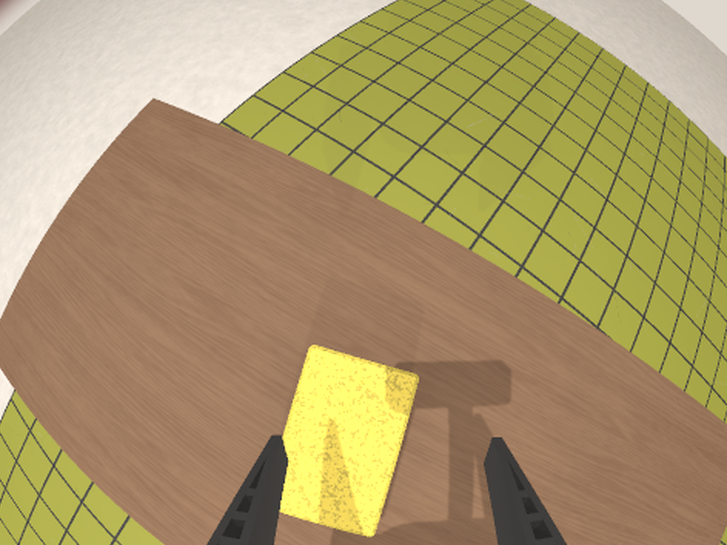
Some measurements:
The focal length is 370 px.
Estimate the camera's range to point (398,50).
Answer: It's 313 mm away.
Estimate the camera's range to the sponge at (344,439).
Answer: It's 174 mm away.
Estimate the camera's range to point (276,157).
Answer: It's 265 mm away.
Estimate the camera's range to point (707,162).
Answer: It's 300 mm away.
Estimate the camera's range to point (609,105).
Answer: It's 309 mm away.
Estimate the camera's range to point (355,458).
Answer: It's 170 mm away.
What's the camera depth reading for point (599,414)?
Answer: 207 mm.
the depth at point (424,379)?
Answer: About 215 mm from the camera.
